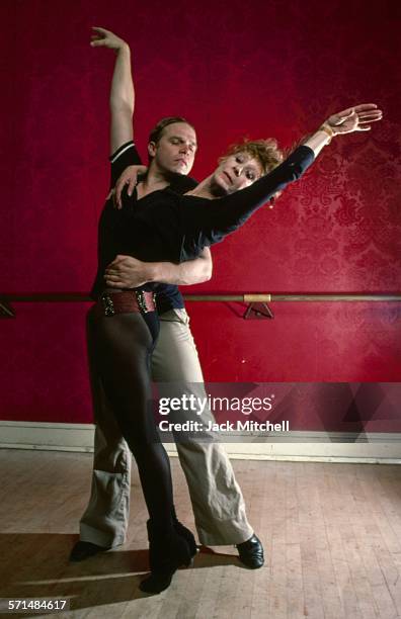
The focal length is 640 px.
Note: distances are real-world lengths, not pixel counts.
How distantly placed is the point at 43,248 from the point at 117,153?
57.2 inches

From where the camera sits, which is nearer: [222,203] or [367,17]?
[222,203]

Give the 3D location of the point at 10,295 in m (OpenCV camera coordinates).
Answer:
(-1.02, -0.07, 3.43)

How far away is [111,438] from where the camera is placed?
6.75 ft

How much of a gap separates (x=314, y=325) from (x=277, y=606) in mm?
1732

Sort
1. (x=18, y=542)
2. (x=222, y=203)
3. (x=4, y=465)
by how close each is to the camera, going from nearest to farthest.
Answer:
(x=222, y=203) → (x=18, y=542) → (x=4, y=465)

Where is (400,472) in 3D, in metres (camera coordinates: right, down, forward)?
(0.95, 0.77, 3.01)

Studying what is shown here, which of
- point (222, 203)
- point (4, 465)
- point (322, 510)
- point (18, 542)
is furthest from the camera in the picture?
point (4, 465)

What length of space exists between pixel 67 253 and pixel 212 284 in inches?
31.3

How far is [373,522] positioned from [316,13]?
2406 millimetres

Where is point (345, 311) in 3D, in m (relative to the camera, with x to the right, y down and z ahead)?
(0.73, 0.01, 3.21)

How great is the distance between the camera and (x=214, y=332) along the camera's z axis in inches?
130

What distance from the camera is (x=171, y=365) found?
79.2 inches

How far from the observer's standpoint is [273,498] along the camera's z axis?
8.61ft

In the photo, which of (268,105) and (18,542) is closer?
(18,542)

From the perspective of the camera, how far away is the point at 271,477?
292cm

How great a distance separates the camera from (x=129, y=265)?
172 cm

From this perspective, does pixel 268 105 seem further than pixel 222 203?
Yes

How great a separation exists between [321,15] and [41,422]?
2554 millimetres

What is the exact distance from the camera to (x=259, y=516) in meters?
2.41

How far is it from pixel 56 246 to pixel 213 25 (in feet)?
4.59

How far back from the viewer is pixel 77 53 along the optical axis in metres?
3.38

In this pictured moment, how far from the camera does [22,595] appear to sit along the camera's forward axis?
172 cm
